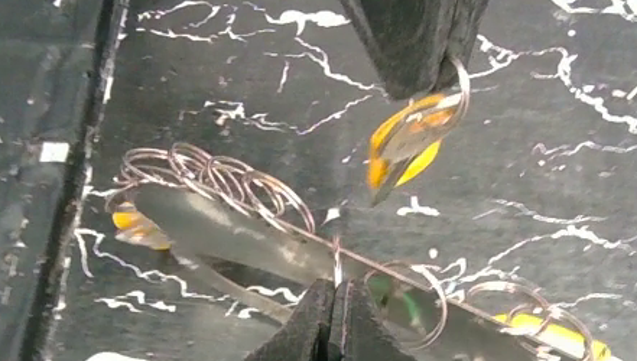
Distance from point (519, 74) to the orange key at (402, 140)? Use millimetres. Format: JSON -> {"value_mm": 153}
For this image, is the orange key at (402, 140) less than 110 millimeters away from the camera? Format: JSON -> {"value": false}
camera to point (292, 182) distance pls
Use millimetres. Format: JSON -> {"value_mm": 257}
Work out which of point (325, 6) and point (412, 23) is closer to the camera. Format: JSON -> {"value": "point (412, 23)"}
